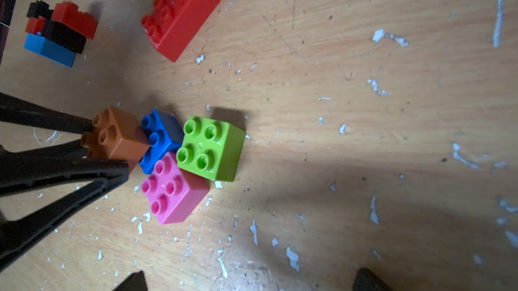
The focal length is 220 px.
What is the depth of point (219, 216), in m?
0.137
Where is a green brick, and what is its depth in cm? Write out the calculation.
Location: (209, 154)
Edges: (182, 141), (239, 156)
Apparent size = √((239 - 182)² + (156 - 141)²) = 59 px
Actual size ≈ 3.6 cm
Depth = focal length · actual size / apparent size = 220 · 3.6 / 59 = 13.4 cm
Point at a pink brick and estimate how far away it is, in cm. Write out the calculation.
Location: (174, 189)
Edges: (151, 175), (193, 210)
Apparent size = √((193 - 151)² + (210 - 175)²) = 55 px
Actual size ≈ 3.5 cm
Depth = focal length · actual size / apparent size = 220 · 3.5 / 55 = 14.0 cm
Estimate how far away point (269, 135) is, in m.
0.128
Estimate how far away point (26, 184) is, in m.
0.109
